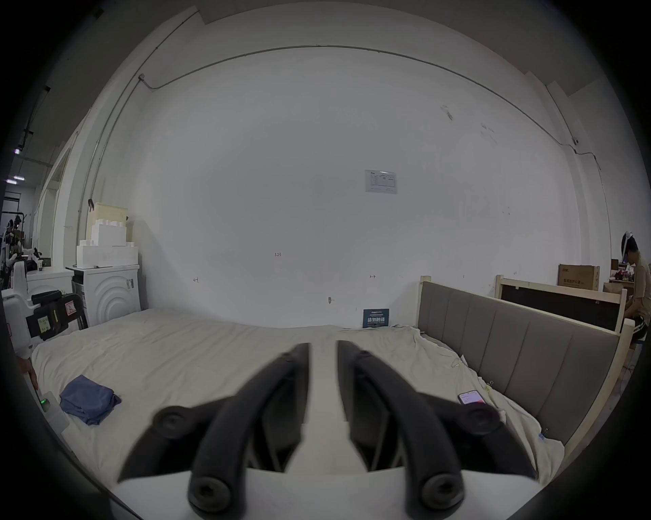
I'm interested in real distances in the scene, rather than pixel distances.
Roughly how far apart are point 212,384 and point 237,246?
901mm

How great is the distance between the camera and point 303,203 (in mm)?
1198

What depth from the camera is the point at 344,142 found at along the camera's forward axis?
1.188m

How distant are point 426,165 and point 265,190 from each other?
117.9 centimetres

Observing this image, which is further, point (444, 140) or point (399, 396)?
point (444, 140)

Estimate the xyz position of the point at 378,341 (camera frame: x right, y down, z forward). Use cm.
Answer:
(28.3, 42.9, 94.4)

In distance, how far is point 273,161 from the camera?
1190mm

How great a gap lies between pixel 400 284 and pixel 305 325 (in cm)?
68.0

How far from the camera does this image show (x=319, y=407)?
467mm

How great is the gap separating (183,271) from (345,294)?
1211 millimetres

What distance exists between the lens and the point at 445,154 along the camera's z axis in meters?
1.190

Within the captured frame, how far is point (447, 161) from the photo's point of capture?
3.909ft

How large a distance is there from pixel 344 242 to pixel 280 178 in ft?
1.996

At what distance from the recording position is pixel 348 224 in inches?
47.34

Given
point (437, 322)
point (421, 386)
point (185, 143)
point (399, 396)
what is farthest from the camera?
point (185, 143)

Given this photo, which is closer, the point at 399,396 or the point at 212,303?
the point at 399,396

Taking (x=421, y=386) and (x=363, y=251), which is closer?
(x=421, y=386)

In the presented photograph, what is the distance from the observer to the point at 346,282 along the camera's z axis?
1.208 m

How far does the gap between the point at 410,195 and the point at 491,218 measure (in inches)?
32.23

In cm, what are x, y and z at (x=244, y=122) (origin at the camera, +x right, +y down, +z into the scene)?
(-64.6, -110.0, 118.0)

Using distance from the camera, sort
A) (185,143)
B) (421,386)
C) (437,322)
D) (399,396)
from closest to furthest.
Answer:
(399,396) < (421,386) < (437,322) < (185,143)

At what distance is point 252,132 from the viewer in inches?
46.57

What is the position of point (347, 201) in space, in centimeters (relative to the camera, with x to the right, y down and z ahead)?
(14.1, -37.8, 119.9)
